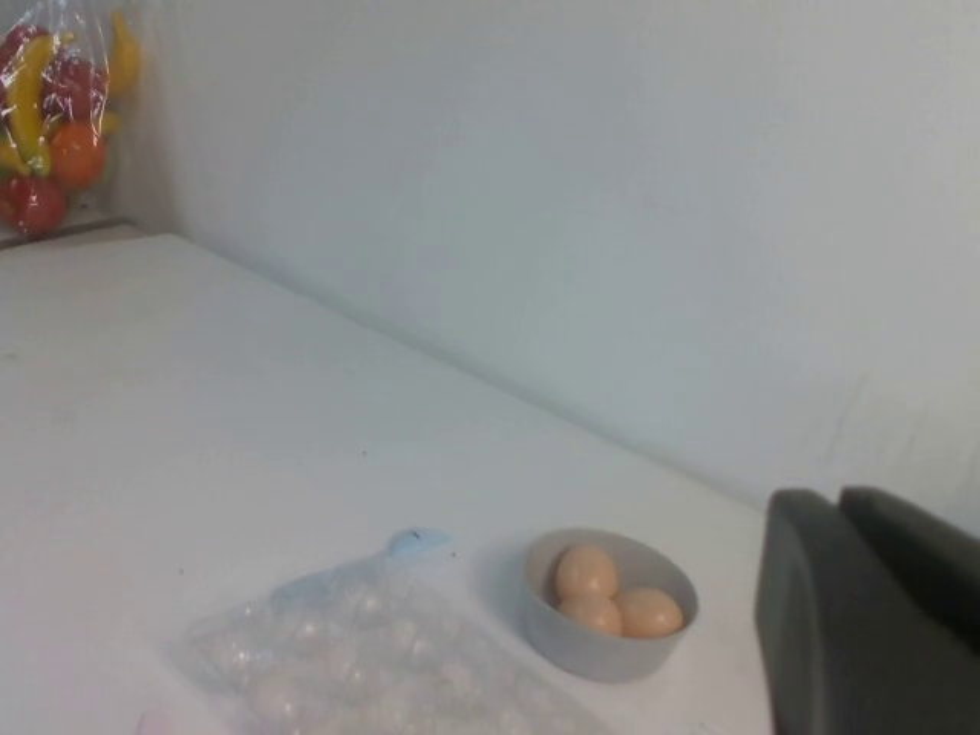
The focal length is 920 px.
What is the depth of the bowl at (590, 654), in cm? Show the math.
Real size ≈ 11.5 cm
Opposite edges: (526, 567), (678, 643)
Apparent size = √((678 − 526)² + (643 − 567)²) = 170 px
Depth = focal length × real size / apparent size = 920 × 11.5 / 170 = 62.2 cm
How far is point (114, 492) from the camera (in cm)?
70.1
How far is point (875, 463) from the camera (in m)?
0.759
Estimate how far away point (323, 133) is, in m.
1.041
